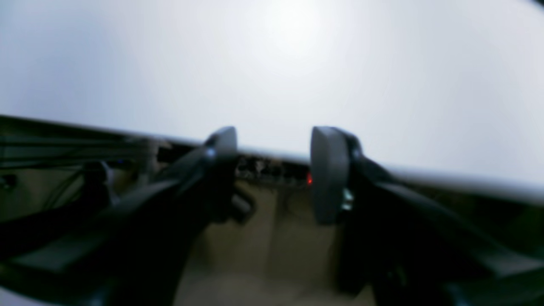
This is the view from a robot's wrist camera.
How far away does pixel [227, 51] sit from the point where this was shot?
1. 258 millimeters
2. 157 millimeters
2
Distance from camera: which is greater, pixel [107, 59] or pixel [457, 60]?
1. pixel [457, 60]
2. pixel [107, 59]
2
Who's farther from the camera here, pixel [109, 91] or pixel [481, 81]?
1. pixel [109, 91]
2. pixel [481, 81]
1
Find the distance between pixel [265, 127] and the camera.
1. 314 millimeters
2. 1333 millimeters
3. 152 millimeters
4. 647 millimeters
3
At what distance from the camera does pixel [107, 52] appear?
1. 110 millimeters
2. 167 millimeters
2
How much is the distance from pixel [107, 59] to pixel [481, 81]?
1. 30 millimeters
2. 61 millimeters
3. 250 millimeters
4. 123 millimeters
3
